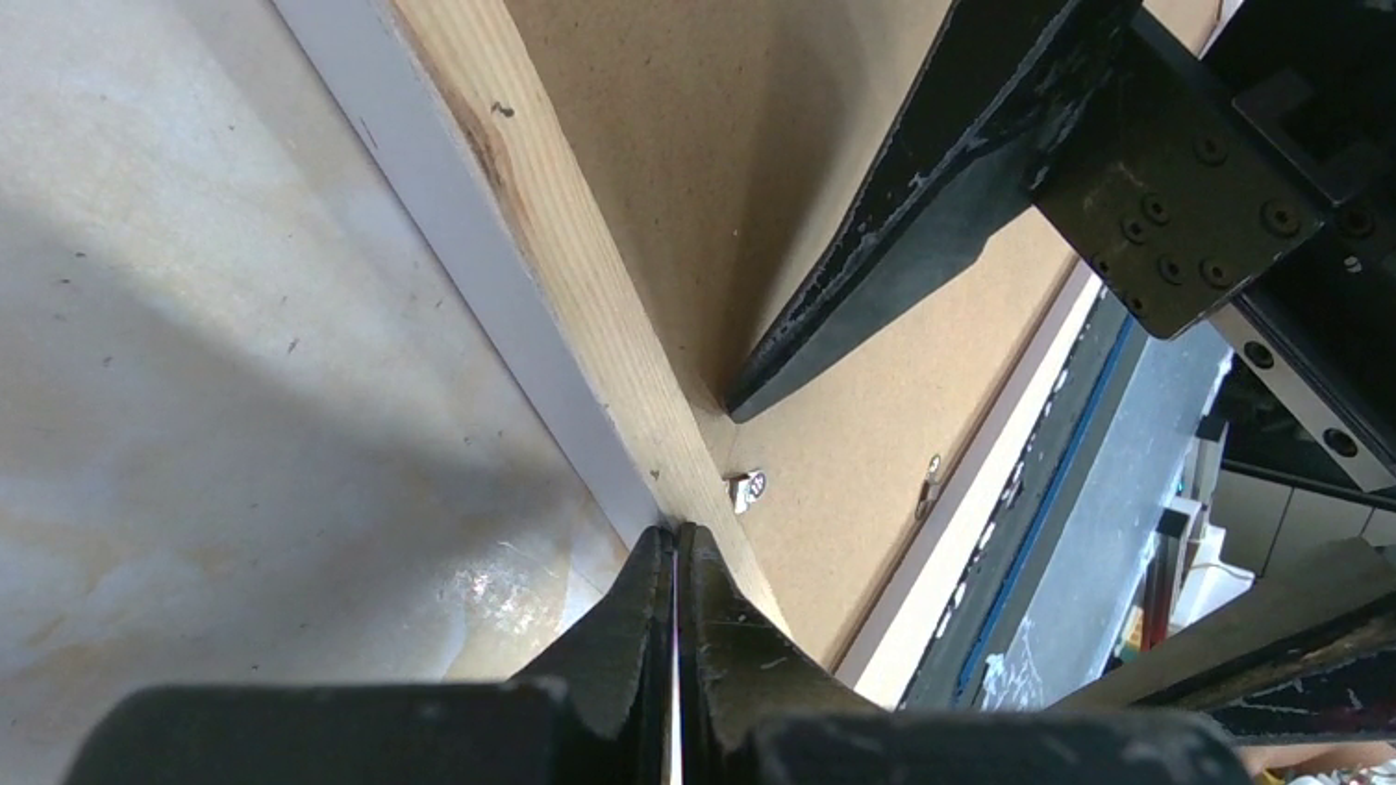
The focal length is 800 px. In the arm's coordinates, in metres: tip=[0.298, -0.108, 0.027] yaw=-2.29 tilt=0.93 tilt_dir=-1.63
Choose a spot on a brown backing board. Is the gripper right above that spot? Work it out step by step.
Brown backing board: pixel (724, 100)
Spot straight below the gripper: (607, 517)
Error right in the picture ≈ 0.024 m
Error up in the picture ≈ 0.078 m
Picture right, in the arm's axes = (cos(yaw), sin(yaw)) = (cos(-2.29), sin(-2.29)) = (-0.659, -0.752)
Picture up, in the arm's axes = (-sin(yaw), cos(yaw)) = (0.752, -0.659)
Move = error right * picture right + error up * picture up = 0.024 * (-0.659, -0.752) + 0.078 * (0.752, -0.659) = (0.043, -0.069) m
Goal = tip + move = (0.298, -0.108) + (0.043, -0.069) = (0.341, -0.177) m
Length of the move = sqrt(0.043^2 + (-0.069)^2) = 0.081 m
Lined up (within 0.02 m)? 0.081 >= 0.02, so no
